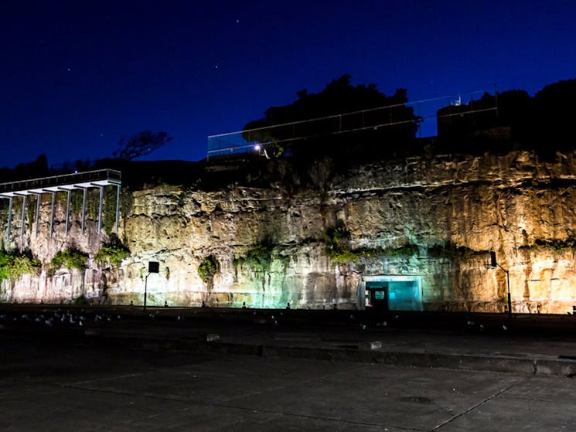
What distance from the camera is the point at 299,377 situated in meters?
8.02

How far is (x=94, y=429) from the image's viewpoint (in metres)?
5.00

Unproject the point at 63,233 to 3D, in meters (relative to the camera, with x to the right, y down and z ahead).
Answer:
(-17.56, 1.39, 41.50)

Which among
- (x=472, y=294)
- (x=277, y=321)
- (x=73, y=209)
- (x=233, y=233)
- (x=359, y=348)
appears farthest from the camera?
(x=73, y=209)

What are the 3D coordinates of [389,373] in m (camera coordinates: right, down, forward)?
(1.60, 2.50, 8.38)

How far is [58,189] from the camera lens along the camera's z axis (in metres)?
42.1

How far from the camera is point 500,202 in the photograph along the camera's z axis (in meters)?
28.8

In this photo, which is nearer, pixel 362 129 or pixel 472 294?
pixel 472 294

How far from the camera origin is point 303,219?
33.2 meters

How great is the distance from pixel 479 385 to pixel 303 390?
2.49 meters

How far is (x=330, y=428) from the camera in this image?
5043mm

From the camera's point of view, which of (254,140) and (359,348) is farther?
(254,140)

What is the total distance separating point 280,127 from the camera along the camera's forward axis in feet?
126

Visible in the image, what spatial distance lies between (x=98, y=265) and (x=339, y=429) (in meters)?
37.1

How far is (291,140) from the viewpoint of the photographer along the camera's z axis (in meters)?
37.4

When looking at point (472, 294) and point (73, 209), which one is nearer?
point (472, 294)

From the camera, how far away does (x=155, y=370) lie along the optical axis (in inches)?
339

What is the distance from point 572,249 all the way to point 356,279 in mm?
11485

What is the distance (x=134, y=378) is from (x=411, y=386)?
13.1 ft

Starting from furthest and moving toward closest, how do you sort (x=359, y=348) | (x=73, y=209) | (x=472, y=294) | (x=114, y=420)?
(x=73, y=209), (x=472, y=294), (x=359, y=348), (x=114, y=420)

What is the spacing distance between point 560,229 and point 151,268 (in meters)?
22.2

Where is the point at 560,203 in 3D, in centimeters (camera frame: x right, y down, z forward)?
(1425, -65, 2775)

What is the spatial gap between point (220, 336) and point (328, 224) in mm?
20344
